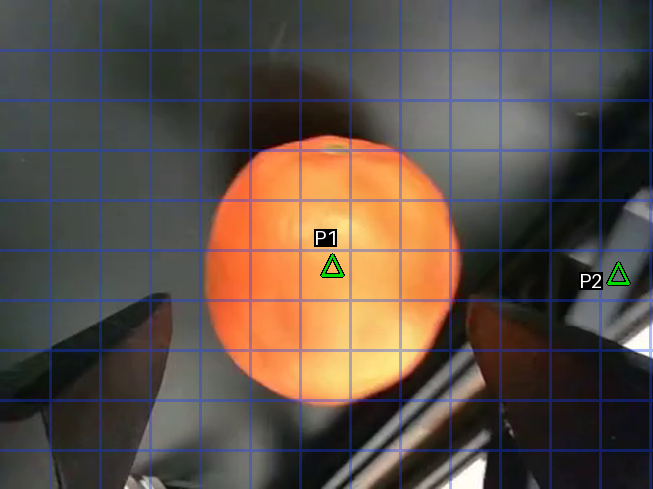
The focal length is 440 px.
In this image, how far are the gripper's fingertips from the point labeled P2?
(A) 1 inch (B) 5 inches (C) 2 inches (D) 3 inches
B
